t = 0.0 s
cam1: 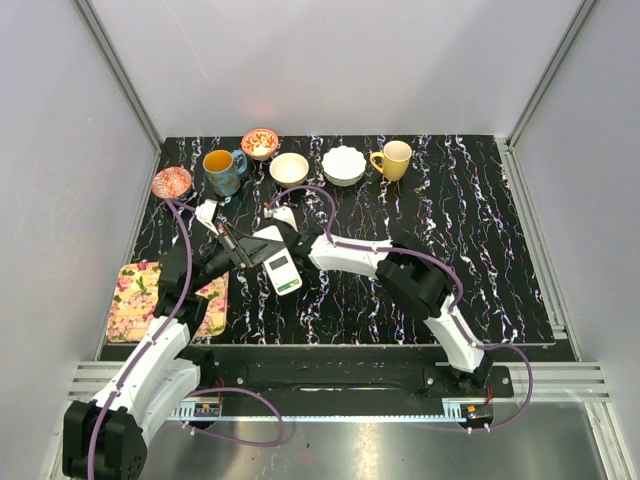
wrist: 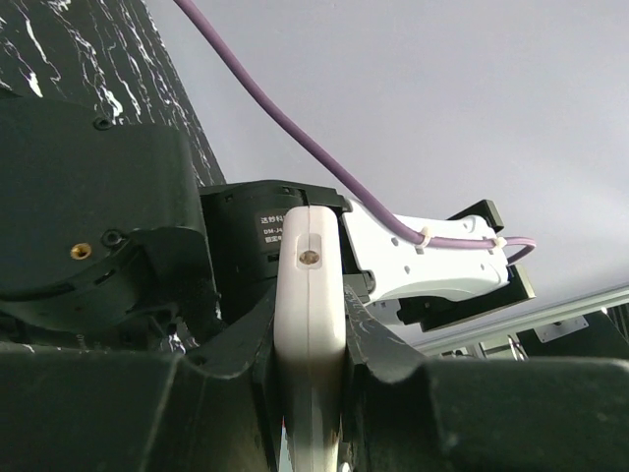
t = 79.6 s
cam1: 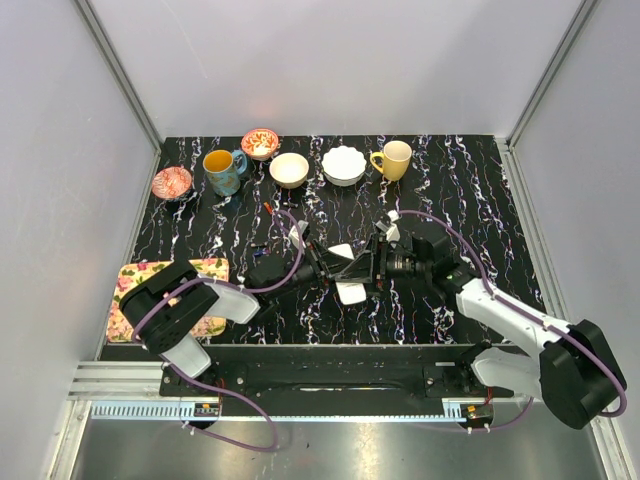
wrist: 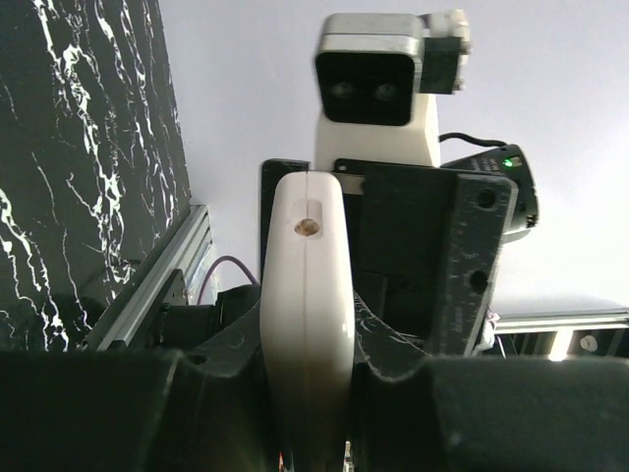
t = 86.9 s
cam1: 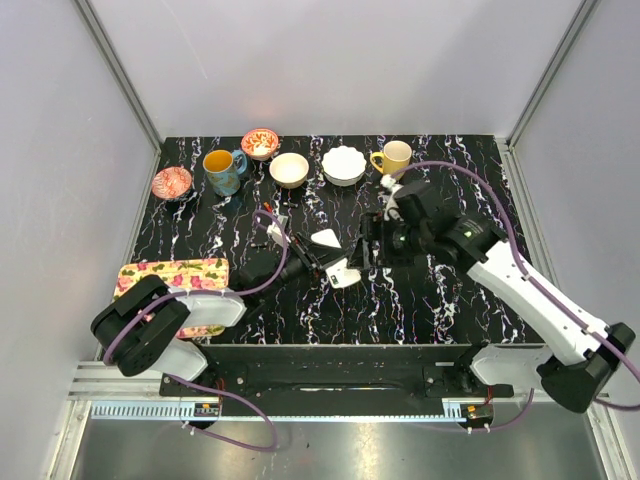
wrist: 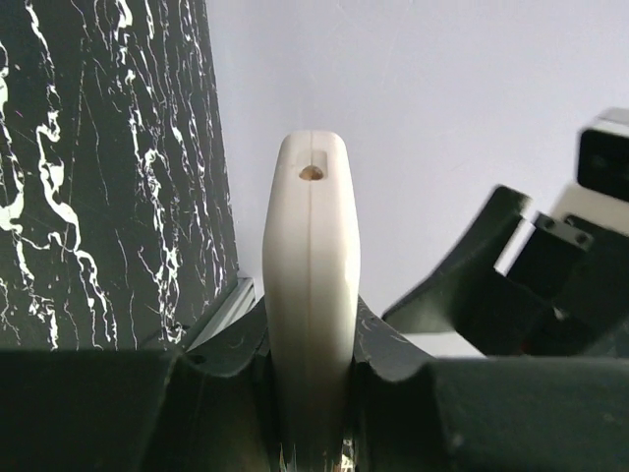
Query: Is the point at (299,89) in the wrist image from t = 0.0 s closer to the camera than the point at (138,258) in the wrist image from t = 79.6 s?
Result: No
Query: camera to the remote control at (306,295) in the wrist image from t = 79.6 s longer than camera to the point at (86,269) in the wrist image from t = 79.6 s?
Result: No
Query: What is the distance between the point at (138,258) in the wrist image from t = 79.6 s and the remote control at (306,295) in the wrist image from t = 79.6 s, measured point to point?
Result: Approx. 401 mm
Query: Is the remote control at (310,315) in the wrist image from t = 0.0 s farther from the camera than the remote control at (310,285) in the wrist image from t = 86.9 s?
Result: Yes
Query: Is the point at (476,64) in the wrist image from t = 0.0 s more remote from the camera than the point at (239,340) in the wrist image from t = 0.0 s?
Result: Yes
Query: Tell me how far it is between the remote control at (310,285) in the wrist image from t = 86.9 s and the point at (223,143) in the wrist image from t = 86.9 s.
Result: Approx. 622 mm
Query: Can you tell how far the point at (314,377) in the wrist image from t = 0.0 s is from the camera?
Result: Approx. 87 mm
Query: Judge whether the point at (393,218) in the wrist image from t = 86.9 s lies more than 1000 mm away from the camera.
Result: No
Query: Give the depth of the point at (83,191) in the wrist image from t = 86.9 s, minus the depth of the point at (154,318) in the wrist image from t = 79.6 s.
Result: -142 mm
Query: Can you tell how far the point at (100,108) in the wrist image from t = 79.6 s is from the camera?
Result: Approx. 349 mm
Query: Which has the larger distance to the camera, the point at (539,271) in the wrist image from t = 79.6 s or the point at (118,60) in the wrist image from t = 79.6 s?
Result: The point at (539,271) in the wrist image from t = 79.6 s
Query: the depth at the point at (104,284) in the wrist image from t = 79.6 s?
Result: Approx. 345 mm
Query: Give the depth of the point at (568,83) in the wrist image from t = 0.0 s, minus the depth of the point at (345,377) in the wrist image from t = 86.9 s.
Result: 662 mm
